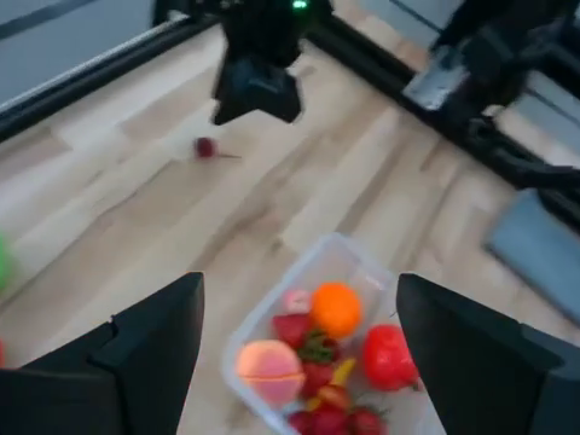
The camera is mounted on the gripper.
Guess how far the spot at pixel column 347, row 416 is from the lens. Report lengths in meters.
0.32
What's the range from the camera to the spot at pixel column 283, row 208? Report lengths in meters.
0.44
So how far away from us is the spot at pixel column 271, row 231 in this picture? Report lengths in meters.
0.42
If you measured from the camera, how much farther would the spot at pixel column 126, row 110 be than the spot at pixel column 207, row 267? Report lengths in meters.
0.06
